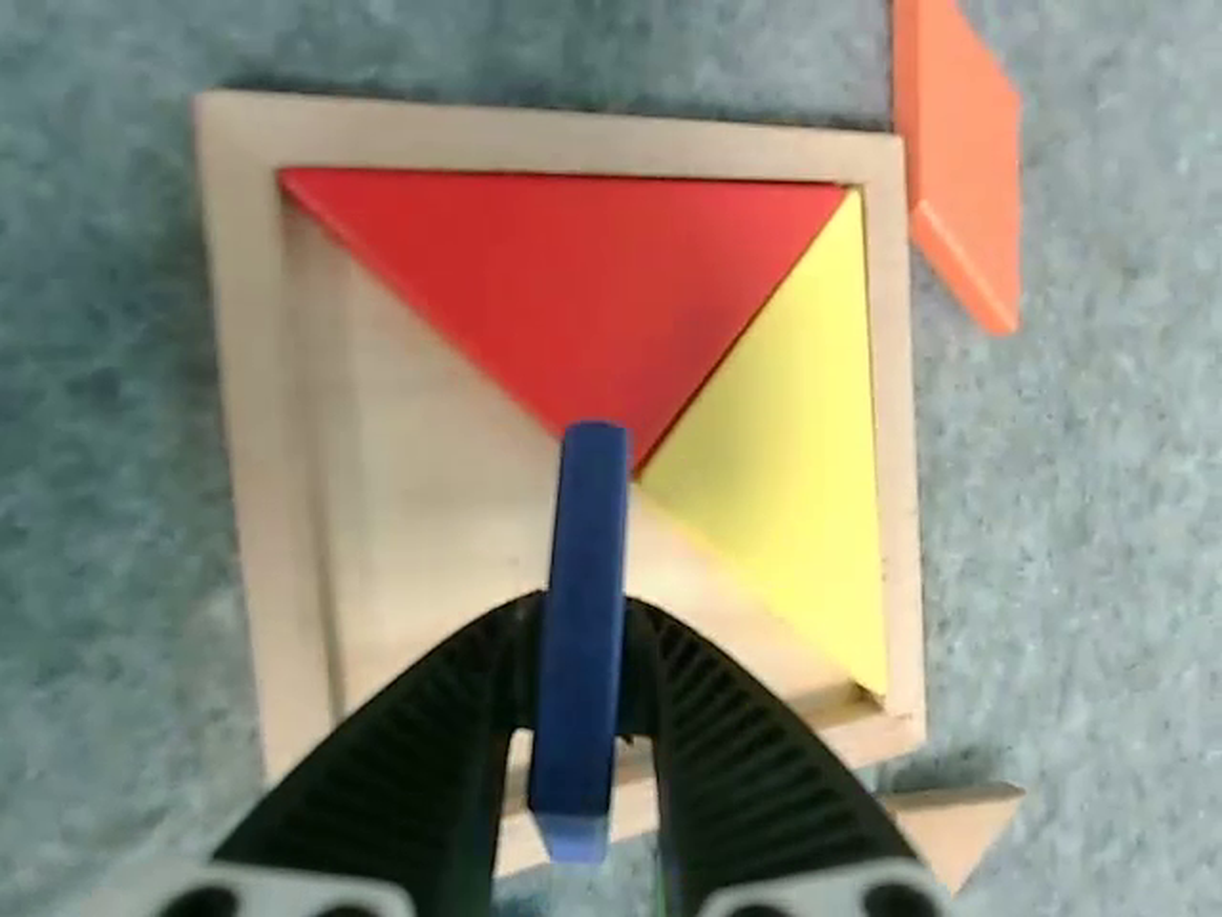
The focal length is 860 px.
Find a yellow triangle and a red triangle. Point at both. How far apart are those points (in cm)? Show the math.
Yellow triangle: at (766, 463), depth ≈ 15.6 cm
Red triangle: at (596, 295), depth ≈ 14.1 cm
Offset in the image plane ≈ 4.1 cm
Depth offset = 15.6 - 14.1 = 1.5 cm
Distance = √(offset in the image plane² + depth offset²) = √(4.1² + 1.5²) = 4.4 cm
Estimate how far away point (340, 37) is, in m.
0.133
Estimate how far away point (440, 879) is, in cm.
7.8
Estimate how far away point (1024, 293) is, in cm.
19.2
